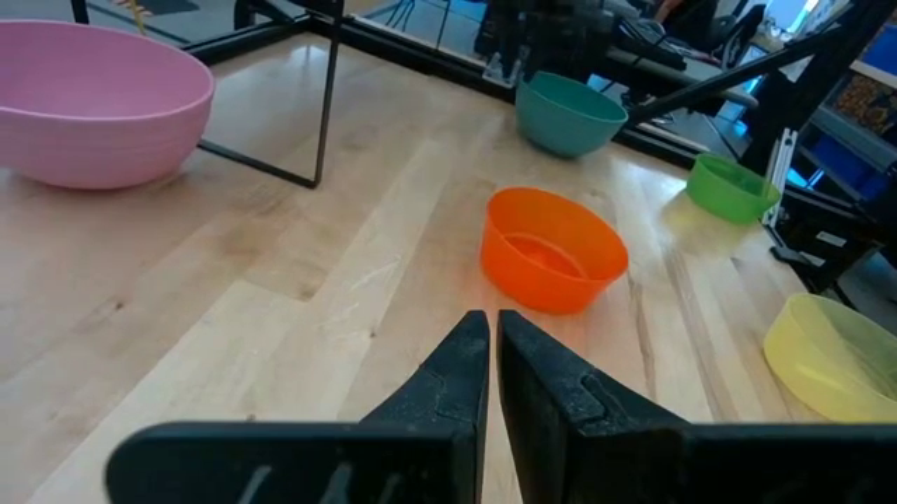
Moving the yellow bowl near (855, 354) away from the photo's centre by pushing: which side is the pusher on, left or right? left
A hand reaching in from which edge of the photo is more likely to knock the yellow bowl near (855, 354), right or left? right
